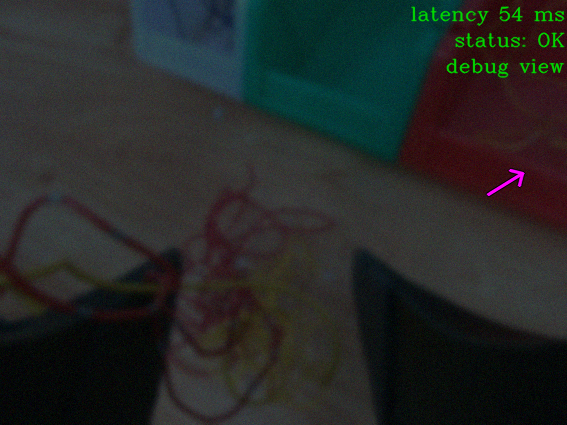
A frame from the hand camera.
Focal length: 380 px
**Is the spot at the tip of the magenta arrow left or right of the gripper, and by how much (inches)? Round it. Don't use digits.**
five inches to the right

